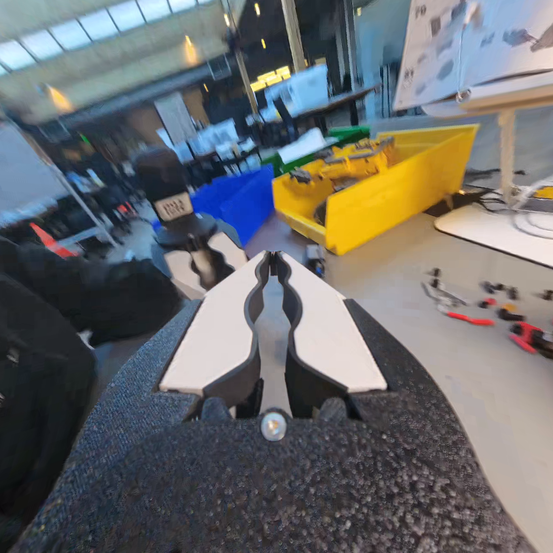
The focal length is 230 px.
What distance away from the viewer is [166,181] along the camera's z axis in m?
0.25

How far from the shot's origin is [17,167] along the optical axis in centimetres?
209.3

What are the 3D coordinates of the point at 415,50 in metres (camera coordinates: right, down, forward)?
(0.181, -0.294, 0.302)

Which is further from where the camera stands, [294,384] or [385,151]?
[385,151]

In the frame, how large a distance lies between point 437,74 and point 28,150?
10.277ft

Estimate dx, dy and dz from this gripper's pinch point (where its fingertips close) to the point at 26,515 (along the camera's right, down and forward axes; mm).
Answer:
(-216, 222, 48)

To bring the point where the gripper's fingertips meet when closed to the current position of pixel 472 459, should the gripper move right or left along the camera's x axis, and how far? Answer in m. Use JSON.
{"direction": "right", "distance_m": 0.043}

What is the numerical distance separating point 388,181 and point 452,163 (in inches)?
5.21

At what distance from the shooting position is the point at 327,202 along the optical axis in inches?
12.44

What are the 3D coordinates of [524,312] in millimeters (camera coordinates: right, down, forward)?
(230, 34, 215)

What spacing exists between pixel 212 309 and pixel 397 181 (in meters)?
0.36

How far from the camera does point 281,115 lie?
10.758 ft

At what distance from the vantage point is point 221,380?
2.56 inches

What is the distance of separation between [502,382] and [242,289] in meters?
0.22

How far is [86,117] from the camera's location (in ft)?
16.01

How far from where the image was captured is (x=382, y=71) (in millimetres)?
4553

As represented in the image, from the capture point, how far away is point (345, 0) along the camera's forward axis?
178.80 inches

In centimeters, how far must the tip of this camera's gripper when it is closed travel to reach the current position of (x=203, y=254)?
16.1

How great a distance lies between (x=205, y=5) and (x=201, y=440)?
24.741 ft

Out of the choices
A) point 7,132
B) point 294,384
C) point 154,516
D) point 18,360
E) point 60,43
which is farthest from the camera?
point 60,43

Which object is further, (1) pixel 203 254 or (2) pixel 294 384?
(1) pixel 203 254

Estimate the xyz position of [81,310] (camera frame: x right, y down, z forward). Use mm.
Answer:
(-298, 53, 354)

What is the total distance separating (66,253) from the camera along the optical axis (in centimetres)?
290.5

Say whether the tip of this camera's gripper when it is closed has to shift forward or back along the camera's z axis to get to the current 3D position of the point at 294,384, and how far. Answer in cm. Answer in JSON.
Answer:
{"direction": "back", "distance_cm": 7.6}

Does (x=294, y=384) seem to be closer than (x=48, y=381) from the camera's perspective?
Yes

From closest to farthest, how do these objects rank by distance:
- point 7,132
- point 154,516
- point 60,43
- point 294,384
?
point 154,516, point 294,384, point 7,132, point 60,43

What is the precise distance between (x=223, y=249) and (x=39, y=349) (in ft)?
0.82
